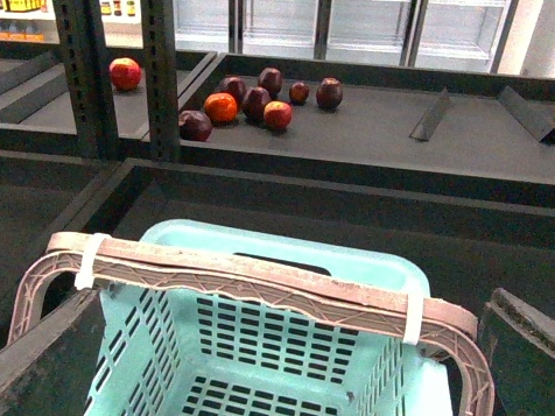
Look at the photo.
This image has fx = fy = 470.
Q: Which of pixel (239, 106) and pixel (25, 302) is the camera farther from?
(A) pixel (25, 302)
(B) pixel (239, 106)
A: B
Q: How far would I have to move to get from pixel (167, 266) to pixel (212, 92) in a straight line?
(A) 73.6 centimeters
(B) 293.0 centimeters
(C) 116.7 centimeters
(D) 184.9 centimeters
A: C
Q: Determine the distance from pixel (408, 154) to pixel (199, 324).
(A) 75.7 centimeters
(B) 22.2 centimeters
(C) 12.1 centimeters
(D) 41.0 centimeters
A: A
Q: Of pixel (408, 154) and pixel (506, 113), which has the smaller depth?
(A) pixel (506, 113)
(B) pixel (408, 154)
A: B
